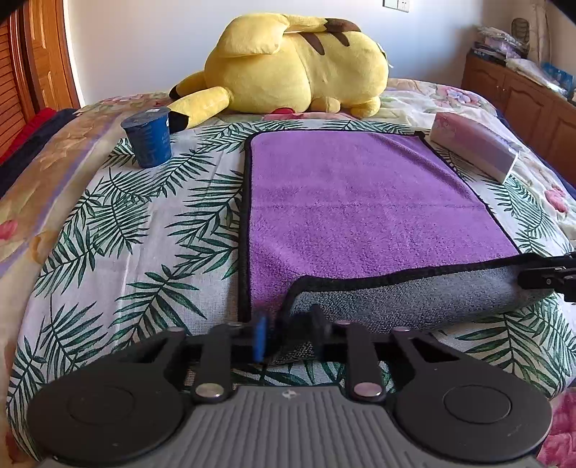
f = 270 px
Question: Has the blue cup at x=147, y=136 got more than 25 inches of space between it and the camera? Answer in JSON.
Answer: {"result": false}

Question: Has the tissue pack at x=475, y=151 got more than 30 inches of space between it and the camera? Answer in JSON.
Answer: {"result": false}

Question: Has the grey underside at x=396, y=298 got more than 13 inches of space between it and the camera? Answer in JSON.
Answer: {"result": false}

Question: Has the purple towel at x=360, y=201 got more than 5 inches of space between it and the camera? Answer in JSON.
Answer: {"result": true}

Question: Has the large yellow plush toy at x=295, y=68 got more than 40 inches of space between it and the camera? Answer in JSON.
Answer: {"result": false}

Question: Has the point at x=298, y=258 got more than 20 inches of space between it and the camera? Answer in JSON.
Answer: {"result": false}

